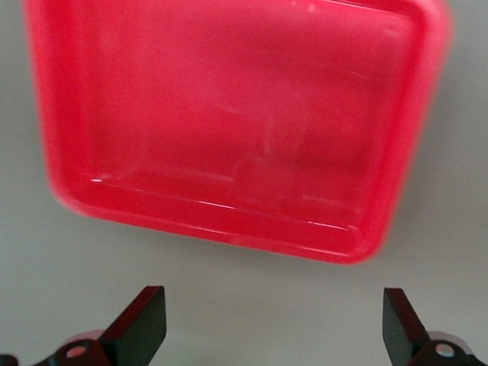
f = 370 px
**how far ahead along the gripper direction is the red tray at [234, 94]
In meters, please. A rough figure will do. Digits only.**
0.19

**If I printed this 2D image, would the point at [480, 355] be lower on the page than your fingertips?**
yes

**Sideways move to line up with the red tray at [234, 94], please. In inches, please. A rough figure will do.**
left by 2

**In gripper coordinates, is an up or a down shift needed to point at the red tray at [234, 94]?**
up

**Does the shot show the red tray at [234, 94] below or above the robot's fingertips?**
above

